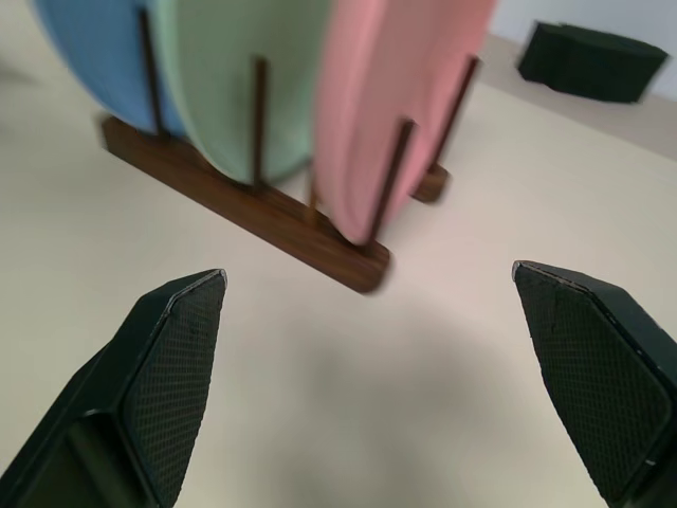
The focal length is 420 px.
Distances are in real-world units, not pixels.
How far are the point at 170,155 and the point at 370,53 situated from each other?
0.180 meters

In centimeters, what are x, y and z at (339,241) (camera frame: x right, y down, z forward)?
(0.3, -0.7, 23.1)

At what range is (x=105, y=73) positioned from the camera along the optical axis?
23.1 cm

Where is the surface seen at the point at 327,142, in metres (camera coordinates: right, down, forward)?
(-0.002, -0.039, 0.144)

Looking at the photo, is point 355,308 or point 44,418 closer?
point 44,418

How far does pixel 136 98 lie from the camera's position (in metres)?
0.248

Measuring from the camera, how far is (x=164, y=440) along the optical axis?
67 mm

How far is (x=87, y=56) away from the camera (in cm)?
22.1

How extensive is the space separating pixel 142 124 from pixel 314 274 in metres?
0.143

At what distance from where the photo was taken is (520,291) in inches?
3.86

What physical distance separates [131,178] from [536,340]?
25.9 cm

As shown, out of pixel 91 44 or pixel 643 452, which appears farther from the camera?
pixel 91 44

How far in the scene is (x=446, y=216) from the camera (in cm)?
28.9

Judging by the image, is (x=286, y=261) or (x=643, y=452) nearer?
(x=643, y=452)

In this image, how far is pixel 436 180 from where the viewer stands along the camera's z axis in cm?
28.6

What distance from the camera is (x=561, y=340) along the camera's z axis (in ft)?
0.268

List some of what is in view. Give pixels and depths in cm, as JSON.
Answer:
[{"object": "rack", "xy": [264, 216], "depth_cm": 24.0}]

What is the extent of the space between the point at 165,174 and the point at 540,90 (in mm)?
470
